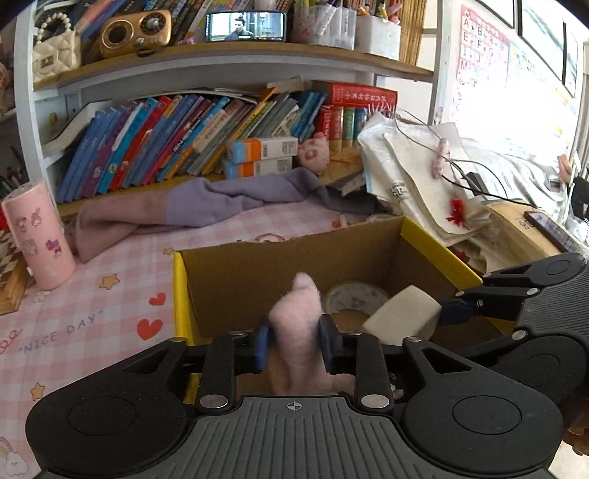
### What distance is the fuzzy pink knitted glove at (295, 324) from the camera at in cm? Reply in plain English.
In this image, the depth of the fuzzy pink knitted glove at (295, 324) is roughly 12.4 cm.

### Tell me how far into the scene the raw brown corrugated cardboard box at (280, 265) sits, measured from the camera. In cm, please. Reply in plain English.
The distance from the camera to the raw brown corrugated cardboard box at (280, 265) is 24.9 cm.

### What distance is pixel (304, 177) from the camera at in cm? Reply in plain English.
The range from the camera to pixel (304, 177) is 55.2 cm.

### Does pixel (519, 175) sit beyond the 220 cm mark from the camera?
No.

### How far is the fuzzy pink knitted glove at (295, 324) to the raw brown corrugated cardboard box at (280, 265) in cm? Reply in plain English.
The distance of the fuzzy pink knitted glove at (295, 324) from the raw brown corrugated cardboard box at (280, 265) is about 12.8 cm.

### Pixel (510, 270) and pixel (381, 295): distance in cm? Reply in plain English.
The vector from pixel (510, 270) to pixel (381, 295) has a length of 15.4 cm.

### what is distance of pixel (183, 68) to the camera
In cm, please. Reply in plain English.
The z-distance from the camera to pixel (183, 68) is 51.8 cm.

